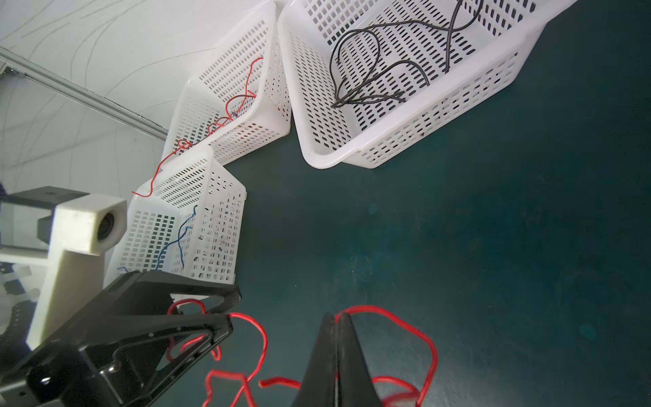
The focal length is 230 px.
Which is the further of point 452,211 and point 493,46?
point 452,211

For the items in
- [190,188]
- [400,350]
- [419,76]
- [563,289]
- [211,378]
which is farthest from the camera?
[190,188]

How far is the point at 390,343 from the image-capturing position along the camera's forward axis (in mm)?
244

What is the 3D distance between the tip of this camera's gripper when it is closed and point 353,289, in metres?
0.201

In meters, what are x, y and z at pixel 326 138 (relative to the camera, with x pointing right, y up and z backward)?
(-0.013, 0.067, -0.287)

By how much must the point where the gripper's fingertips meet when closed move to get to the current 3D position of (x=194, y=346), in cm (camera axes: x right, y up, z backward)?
(-10.8, -5.6, -7.9)

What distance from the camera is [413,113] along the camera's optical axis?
0.626 ft

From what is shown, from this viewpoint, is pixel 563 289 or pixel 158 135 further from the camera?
pixel 158 135

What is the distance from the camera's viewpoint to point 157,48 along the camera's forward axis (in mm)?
537

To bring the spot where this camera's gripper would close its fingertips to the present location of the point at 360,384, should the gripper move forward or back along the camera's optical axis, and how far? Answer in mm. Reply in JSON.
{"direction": "back", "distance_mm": 31}

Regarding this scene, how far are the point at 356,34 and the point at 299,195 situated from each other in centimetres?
29.9

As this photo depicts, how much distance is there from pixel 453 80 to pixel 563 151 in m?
0.131

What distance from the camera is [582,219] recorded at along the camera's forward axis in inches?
7.50

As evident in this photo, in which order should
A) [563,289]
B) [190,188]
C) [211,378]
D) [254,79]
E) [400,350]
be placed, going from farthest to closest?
1. [254,79]
2. [190,188]
3. [211,378]
4. [400,350]
5. [563,289]

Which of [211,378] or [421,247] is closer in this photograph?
[421,247]

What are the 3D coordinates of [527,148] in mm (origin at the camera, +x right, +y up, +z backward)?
(189, 45, -227)

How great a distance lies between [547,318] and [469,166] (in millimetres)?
143

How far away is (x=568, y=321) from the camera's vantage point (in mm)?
178

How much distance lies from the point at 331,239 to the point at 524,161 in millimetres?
233

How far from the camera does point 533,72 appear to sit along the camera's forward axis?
0.245 metres

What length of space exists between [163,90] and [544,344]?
0.897m

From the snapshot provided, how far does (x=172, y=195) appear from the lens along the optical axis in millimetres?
550

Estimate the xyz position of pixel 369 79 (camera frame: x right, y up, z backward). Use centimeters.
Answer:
(5.2, 17.8, -37.2)

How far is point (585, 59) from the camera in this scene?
0.222m

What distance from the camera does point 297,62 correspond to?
34.7 centimetres

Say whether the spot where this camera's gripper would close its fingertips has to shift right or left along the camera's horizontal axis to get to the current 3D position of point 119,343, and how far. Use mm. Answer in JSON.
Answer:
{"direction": "left", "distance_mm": 139}

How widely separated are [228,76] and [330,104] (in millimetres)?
383
